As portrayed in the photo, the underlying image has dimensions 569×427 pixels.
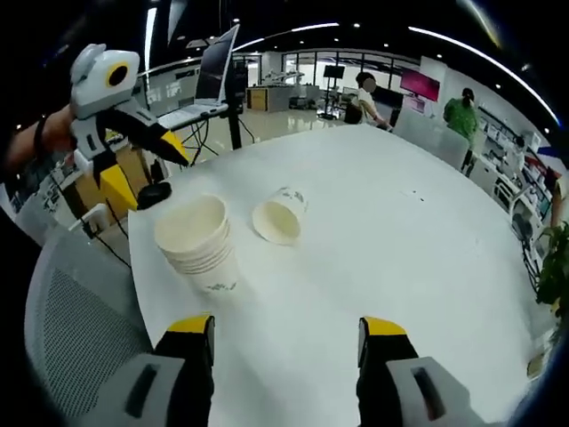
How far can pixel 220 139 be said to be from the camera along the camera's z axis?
2704mm

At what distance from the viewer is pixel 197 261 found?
146mm

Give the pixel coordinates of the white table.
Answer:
[391, 231]

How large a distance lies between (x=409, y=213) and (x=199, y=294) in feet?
1.40

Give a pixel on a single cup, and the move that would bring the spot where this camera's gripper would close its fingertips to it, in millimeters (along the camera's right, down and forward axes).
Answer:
[277, 217], offset (-22, -69, 138)

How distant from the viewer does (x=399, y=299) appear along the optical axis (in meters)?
0.21

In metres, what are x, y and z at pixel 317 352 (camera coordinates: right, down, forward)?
(0.036, 0.140, 0.172)

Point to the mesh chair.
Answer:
(76, 329)

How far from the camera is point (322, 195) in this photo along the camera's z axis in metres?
0.37

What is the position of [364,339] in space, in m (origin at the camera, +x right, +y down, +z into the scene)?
(0.042, 0.060, 0.080)

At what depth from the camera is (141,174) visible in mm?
1332

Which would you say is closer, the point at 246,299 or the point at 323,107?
the point at 246,299

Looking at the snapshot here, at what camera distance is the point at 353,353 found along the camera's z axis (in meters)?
0.17

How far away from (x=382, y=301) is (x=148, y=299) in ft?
1.09

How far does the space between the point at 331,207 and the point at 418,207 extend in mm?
231

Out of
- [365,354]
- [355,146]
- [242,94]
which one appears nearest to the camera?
[365,354]

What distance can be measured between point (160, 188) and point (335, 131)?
717 mm

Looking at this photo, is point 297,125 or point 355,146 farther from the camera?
point 297,125

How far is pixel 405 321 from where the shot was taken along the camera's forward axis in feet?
0.62

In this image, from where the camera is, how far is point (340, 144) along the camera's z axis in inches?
23.62
